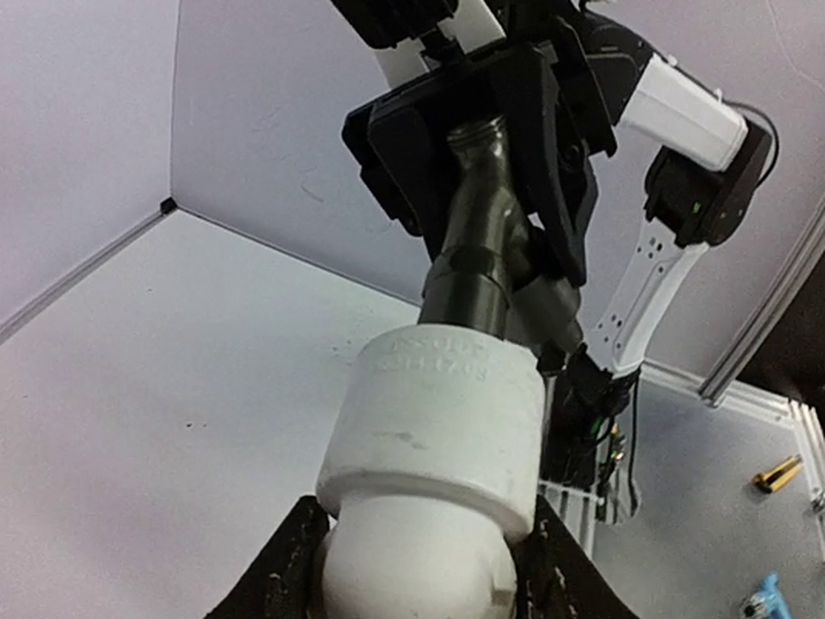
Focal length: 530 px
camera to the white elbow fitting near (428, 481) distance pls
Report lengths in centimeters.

7

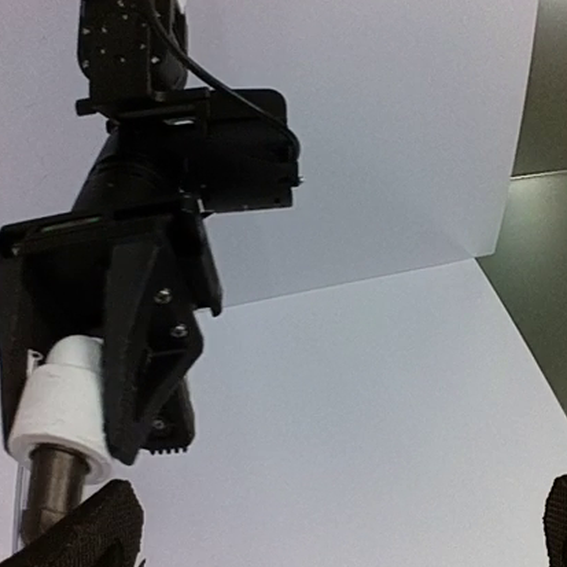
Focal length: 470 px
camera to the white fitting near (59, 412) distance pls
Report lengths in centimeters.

12

